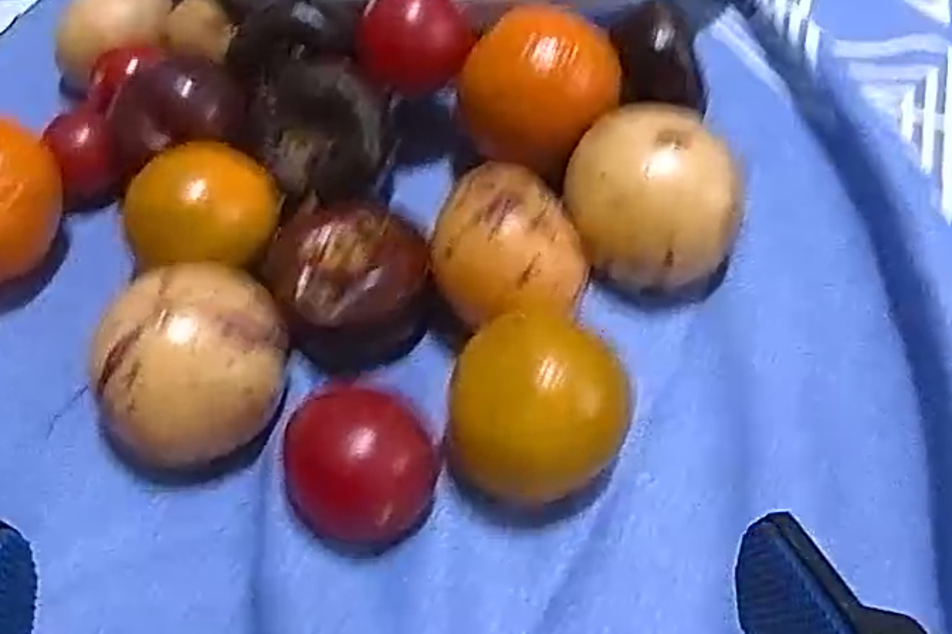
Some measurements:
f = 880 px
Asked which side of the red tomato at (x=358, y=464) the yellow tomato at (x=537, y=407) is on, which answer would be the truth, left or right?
right

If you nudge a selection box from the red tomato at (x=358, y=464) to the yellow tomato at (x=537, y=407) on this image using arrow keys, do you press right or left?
right

